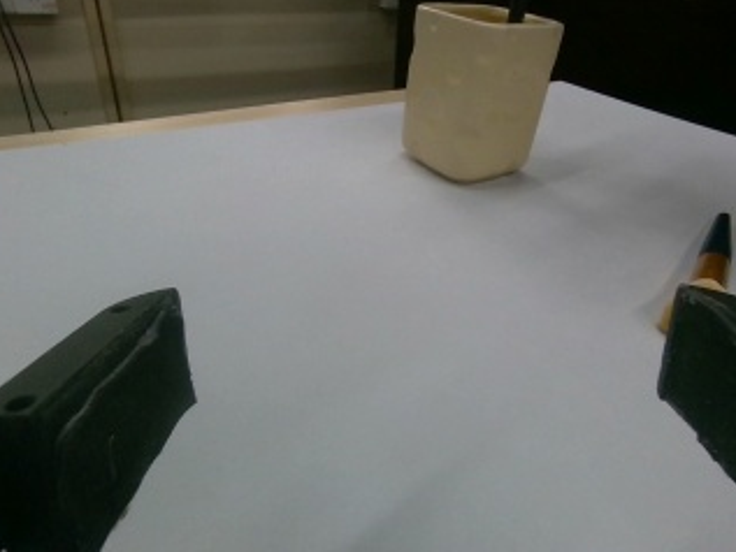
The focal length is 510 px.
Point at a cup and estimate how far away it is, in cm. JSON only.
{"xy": [479, 89], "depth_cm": 32.6}
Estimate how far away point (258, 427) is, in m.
0.181
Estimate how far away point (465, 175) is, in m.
0.361
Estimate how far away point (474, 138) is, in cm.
34.5
